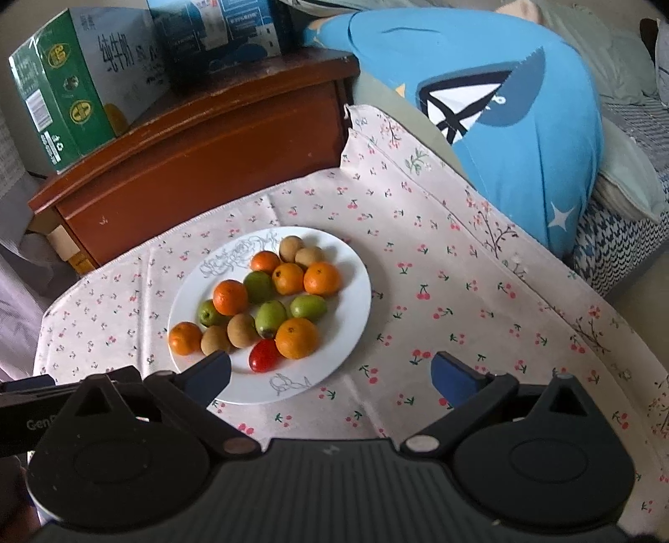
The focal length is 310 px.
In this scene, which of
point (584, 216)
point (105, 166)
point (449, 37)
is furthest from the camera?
point (105, 166)

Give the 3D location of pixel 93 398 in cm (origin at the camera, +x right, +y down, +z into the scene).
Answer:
(-6.6, 3.3, 6.3)

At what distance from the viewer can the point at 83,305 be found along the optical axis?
35.3cm

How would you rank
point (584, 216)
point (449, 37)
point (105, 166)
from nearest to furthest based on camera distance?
point (449, 37) → point (584, 216) → point (105, 166)

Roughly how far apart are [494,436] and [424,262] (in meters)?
0.260

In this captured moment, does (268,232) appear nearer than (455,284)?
No

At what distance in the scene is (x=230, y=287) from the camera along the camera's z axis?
25.6 cm

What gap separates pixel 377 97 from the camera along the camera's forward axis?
31.5 centimetres

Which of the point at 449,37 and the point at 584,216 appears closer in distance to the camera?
the point at 449,37

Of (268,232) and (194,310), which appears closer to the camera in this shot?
(194,310)

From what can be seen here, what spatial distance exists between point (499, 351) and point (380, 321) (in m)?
0.107

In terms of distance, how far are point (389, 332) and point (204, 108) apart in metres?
0.317

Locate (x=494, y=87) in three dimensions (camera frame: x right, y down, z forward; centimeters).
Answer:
(10.8, -12.8, 15.6)

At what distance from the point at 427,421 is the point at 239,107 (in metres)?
0.384

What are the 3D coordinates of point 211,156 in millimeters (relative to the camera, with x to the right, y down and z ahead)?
(-155, -162, 362)

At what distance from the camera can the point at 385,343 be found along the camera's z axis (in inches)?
9.97

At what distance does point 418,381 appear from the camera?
224 millimetres

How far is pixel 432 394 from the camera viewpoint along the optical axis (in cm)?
21.4

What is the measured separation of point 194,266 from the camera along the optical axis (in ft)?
1.165

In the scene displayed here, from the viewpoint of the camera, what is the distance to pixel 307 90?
1.122 ft

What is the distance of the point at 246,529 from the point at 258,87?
1.268 feet

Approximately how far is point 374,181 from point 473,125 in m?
0.195

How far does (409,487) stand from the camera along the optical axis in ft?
0.143
